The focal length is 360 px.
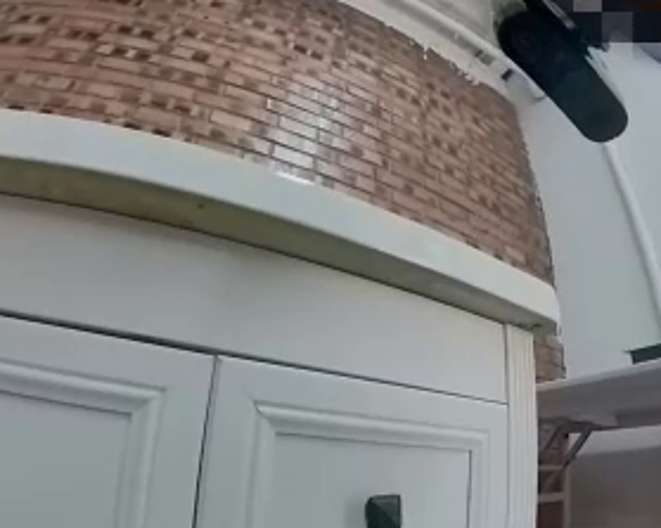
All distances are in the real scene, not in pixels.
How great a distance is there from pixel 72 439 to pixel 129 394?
4.8 cm

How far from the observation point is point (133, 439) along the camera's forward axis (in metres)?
0.20

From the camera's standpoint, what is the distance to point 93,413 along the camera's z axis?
0.20 m

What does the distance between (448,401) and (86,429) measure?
293 millimetres

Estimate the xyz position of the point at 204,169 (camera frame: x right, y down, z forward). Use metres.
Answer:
(-0.090, -0.072, 0.265)

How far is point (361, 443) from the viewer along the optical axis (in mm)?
251

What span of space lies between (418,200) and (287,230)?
0.92m

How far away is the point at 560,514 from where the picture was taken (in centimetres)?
75.2

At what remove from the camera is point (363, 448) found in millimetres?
250

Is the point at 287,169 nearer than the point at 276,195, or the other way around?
the point at 276,195

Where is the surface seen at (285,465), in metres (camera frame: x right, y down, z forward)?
(-0.033, 0.140, 0.223)

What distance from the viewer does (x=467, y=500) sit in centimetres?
26.2

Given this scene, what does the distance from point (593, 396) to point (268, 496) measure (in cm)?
60.8

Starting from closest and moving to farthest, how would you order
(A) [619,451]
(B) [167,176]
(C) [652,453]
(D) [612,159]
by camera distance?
1. (B) [167,176]
2. (C) [652,453]
3. (A) [619,451]
4. (D) [612,159]

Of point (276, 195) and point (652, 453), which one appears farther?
point (652, 453)

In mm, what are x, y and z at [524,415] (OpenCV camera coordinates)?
(212, 152, 330)

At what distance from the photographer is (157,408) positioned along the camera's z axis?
8.26 inches

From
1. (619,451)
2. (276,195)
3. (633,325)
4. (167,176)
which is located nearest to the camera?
(167,176)

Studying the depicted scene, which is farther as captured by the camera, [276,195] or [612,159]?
[612,159]

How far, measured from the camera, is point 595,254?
117.6 centimetres

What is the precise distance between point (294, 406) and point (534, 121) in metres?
1.94

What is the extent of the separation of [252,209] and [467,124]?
1478mm

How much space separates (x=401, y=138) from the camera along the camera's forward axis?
1240 millimetres
